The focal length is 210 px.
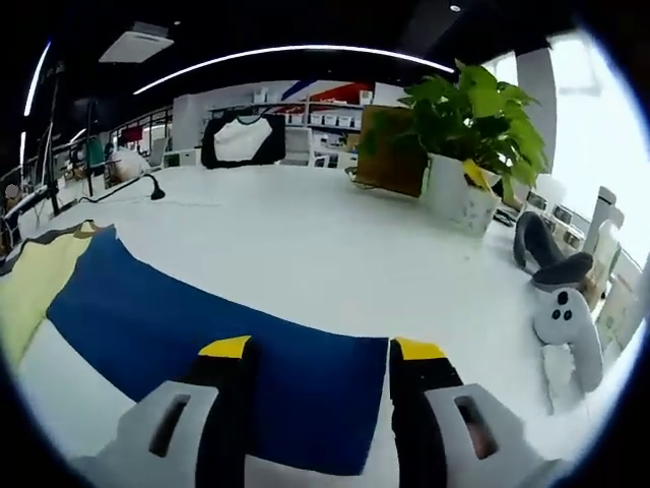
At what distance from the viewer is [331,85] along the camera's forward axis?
4048 millimetres

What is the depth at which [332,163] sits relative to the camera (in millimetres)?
2588

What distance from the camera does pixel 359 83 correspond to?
12.939 ft

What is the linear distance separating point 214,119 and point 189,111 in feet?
18.305

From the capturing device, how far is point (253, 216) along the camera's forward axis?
31.7 centimetres

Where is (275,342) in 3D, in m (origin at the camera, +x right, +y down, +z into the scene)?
(-0.029, 0.061, 0.120)

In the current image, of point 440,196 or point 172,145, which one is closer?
point 440,196

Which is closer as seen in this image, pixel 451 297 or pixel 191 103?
pixel 451 297

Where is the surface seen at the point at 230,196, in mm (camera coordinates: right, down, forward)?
(-193, -96, 409)

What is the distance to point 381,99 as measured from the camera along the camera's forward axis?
156.65 inches

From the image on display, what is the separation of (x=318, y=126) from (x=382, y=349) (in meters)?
4.990

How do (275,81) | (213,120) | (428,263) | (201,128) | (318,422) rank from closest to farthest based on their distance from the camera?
(318,422) → (428,263) → (213,120) → (275,81) → (201,128)

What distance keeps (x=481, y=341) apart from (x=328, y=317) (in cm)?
12.9

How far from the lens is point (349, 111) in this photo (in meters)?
4.140

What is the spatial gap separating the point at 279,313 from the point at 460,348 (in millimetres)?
139

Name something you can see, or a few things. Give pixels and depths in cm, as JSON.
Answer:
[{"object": "blue sleeve", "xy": [203, 337], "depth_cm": 11.3}, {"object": "white table", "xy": [305, 254], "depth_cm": 22.9}]

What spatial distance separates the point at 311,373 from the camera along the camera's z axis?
103mm

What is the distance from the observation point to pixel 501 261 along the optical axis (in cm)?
24.9
